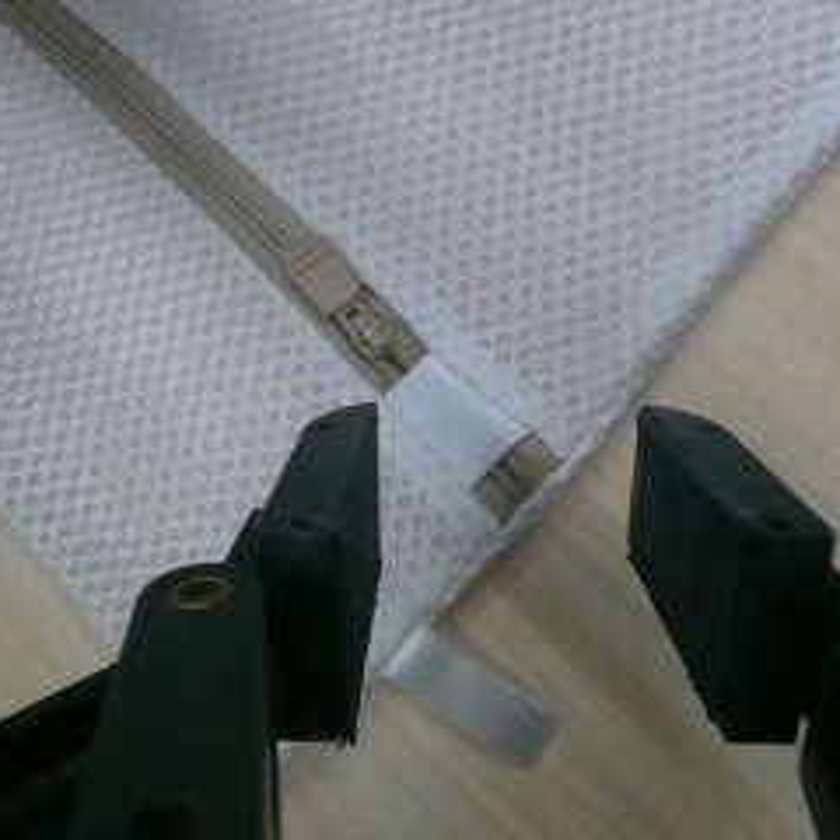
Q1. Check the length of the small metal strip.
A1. Around 3.1 centimeters long.

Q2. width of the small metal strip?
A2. Close to 1.2 centimeters.

